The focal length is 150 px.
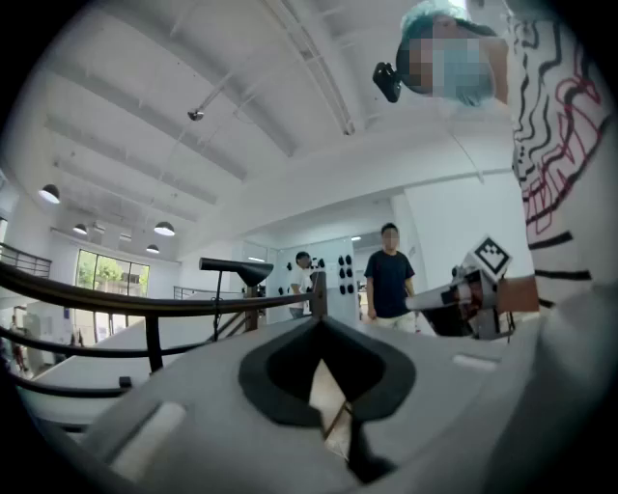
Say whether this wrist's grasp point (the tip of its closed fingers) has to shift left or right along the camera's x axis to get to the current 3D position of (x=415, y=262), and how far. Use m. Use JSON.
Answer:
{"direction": "right", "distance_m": 1.413}

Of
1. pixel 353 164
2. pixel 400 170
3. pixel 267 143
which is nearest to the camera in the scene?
pixel 400 170

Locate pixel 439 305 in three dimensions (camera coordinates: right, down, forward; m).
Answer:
(0.174, 0.087, 0.161)

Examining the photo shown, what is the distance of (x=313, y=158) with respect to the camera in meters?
2.48

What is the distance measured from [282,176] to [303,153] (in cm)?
62.1

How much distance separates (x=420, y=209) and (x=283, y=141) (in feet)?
8.85

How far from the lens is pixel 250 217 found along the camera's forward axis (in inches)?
114.16

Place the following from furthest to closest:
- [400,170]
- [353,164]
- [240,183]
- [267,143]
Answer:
[240,183]
[267,143]
[353,164]
[400,170]

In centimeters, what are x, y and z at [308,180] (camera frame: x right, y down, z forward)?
(-13.7, -107.6, 237.1)

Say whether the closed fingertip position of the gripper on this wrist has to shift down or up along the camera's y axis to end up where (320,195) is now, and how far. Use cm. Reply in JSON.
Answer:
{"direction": "up", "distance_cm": 80.0}

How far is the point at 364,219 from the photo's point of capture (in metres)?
4.01

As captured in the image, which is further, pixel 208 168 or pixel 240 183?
pixel 240 183

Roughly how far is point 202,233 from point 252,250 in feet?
6.06

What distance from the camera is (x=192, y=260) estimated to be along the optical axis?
4.56m

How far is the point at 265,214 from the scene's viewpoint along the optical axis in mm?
2683

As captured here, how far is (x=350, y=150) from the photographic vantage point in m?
2.15

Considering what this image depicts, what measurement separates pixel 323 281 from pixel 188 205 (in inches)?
200.52

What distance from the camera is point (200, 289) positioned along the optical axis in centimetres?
382.7

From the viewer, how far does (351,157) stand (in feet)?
6.86

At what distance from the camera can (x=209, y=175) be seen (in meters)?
3.09

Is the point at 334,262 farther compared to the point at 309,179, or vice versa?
the point at 334,262

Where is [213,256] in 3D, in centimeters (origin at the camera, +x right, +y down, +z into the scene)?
(-303.2, 36.7, 378.3)

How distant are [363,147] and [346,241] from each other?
2570 millimetres

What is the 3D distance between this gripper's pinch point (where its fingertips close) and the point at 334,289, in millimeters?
4043

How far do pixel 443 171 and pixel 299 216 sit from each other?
2.21 metres

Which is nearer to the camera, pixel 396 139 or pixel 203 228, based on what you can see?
pixel 396 139

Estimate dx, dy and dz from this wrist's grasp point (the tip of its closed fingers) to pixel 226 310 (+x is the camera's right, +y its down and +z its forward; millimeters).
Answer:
(-510, 318, 586)
